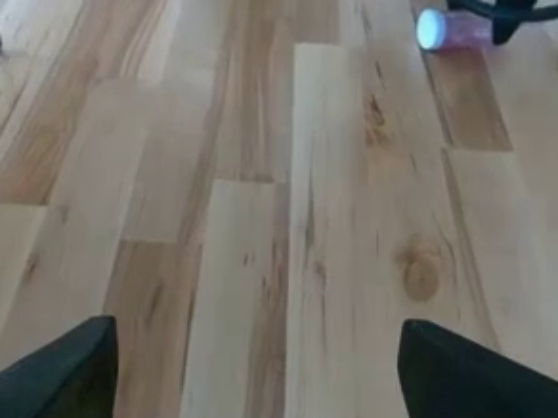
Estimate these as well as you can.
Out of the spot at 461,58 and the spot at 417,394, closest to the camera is the spot at 417,394.
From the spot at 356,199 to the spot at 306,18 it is 18.5 cm.
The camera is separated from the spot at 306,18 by 47.2 cm.
